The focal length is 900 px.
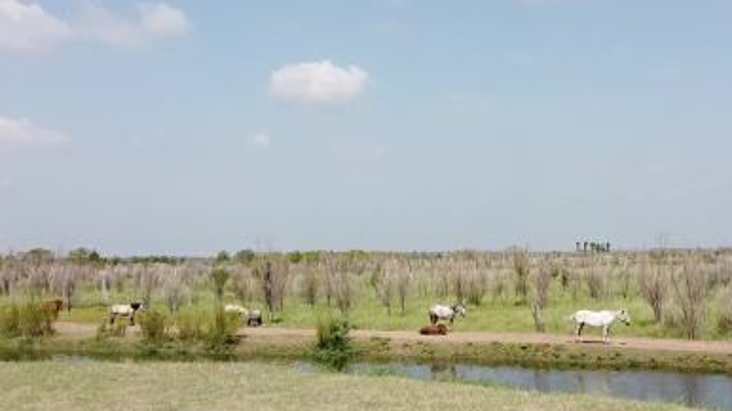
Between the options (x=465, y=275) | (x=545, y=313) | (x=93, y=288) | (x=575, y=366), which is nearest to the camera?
(x=575, y=366)

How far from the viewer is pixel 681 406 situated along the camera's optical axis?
1847cm

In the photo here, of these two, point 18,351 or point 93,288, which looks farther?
point 93,288

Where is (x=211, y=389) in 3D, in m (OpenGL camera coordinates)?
(-3.39, -4.07, -20.07)

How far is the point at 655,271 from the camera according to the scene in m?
43.5

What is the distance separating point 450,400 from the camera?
59.8ft

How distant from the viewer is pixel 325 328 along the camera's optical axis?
3607 centimetres

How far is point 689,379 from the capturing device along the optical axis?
28.6m

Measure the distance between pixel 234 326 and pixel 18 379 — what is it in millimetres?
17523

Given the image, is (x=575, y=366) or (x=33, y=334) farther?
(x=33, y=334)

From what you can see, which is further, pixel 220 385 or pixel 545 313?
pixel 545 313

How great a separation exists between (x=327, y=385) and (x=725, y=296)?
26.7 metres

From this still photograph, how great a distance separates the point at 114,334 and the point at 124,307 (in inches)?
220

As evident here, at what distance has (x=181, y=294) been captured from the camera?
61.0 m

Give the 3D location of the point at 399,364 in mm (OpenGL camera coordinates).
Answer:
(1261, -6049, -33945)

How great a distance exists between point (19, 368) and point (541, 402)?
13.6 metres

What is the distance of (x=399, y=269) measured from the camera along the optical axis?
59298 millimetres

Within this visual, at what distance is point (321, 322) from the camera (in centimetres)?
3686

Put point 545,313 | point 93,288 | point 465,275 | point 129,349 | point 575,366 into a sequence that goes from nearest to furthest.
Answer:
point 575,366
point 129,349
point 545,313
point 465,275
point 93,288

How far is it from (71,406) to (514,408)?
867 centimetres

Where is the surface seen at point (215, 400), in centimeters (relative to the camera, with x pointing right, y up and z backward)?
(-306, -399, -1850)

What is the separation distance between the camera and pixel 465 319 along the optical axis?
46490 millimetres

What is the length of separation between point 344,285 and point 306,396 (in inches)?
1309
